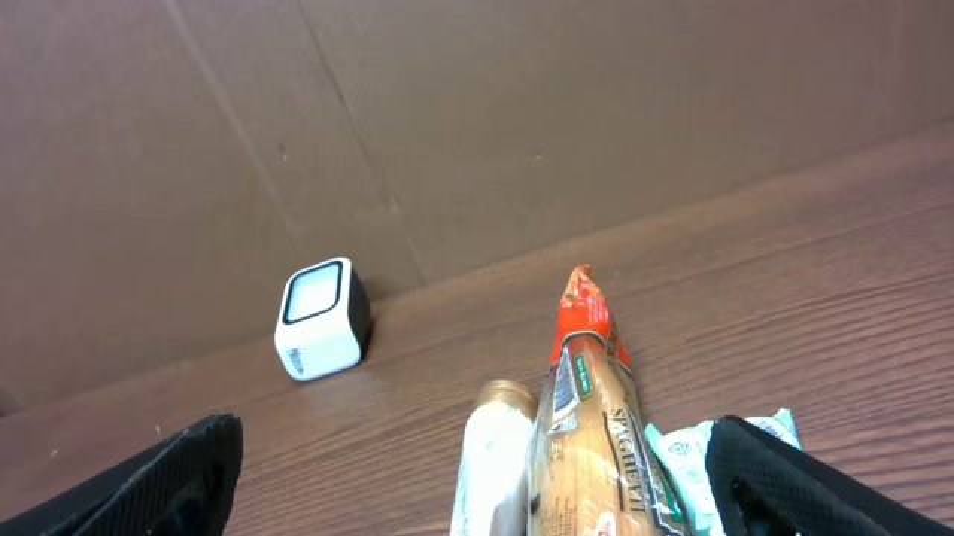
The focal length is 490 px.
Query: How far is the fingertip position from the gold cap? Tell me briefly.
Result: Around 24.8 cm, I'd say.
